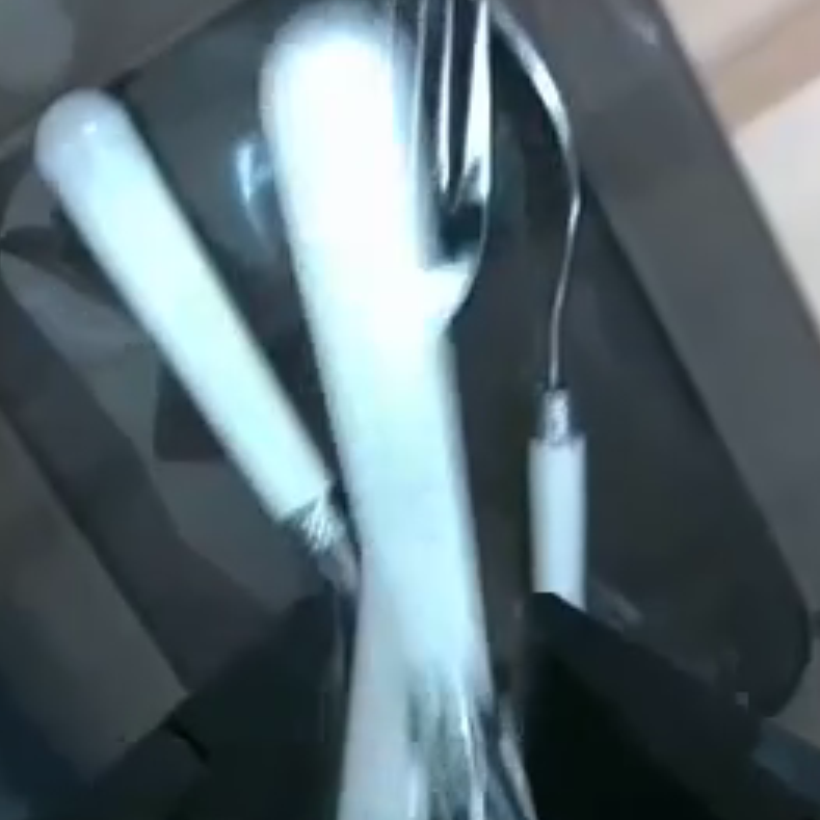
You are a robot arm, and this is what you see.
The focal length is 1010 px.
Along the camera's viewing axis, the white handle at (91, 154) is 18.1 centimetres out.
The longest visible dimension of the white handle at (91, 154) is 8.8 centimetres.
The physical width of the white handle at (91, 154) comes out to 1.6 centimetres.
